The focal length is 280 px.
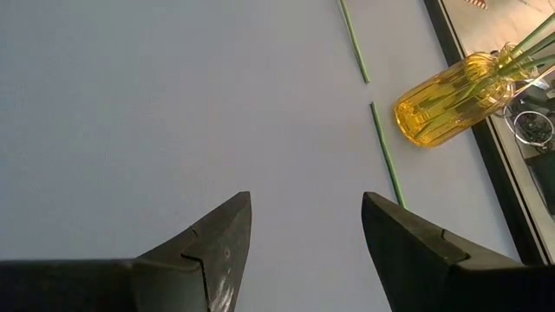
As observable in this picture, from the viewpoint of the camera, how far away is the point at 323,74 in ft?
0.932

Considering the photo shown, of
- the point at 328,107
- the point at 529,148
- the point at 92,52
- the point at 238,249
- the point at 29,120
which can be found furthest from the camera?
the point at 529,148

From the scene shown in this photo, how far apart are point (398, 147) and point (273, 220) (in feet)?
0.538

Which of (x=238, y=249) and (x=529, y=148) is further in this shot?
(x=529, y=148)

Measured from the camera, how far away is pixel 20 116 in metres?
0.161

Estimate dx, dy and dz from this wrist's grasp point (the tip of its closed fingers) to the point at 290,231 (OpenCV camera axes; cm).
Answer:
(-0.4, 3.6, 9.7)

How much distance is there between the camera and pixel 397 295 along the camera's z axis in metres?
0.079

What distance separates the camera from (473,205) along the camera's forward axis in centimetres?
30.8

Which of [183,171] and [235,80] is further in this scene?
[235,80]

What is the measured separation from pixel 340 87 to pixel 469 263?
0.249 meters

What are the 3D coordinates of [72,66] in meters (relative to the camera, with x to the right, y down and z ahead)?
(-0.139, -0.061, 0.184)

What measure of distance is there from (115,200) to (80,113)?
0.200 feet

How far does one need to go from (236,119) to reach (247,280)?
0.388 ft

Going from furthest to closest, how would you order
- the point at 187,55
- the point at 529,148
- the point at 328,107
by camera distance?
the point at 529,148 → the point at 328,107 → the point at 187,55

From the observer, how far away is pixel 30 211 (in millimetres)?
148

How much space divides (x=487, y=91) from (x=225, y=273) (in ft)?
0.887

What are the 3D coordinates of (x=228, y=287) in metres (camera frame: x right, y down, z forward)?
(-0.015, 0.036, 0.077)

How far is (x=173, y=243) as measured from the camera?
0.214ft

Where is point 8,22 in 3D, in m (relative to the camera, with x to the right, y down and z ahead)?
(-0.174, -0.086, 0.177)

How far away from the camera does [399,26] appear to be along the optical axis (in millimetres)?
387

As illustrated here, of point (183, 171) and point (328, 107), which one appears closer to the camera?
point (183, 171)

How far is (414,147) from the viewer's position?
0.302 metres

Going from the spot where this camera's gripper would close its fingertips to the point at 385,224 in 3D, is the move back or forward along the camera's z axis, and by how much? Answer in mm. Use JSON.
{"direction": "back", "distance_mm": 24}

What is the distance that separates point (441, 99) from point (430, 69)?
0.454ft

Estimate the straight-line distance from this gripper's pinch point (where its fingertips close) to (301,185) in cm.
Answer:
11.5

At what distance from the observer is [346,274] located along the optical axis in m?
0.212

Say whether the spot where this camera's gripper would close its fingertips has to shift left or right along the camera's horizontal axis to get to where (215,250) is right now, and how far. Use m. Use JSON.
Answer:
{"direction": "left", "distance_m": 0.026}
